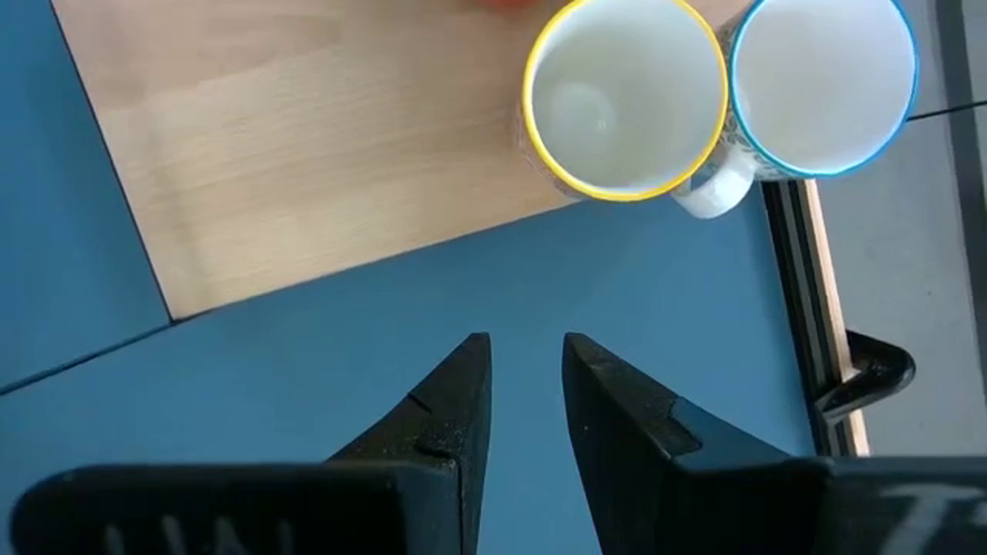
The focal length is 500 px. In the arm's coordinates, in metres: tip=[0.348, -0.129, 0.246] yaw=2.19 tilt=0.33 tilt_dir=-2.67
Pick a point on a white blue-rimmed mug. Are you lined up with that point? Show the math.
White blue-rimmed mug: pixel (821, 77)
Spot straight below the gripper: (489, 288)
Gap right in the picture ≈ 0.140 m
Gap up in the picture ≈ 0.102 m
Picture right, in the arm's axes = (cos(yaw), sin(yaw)) = (cos(2.19), sin(2.19)) = (-0.580, 0.814)
Picture up, in the arm's axes = (-sin(yaw), cos(yaw)) = (-0.814, -0.580)
Move = gap right × picture right + gap up × picture up = 0.140 × (-0.580, 0.814) + 0.102 × (-0.814, -0.580) = (-0.164, 0.055) m
Goal = tip + move = (0.348, -0.129) + (-0.164, 0.055) = (0.184, -0.074) m
Length of the move = √((-0.164)² + 0.055²) = 0.173 m
Lined up (within 0.02 m)? 0.173 ≥ 0.02, so no
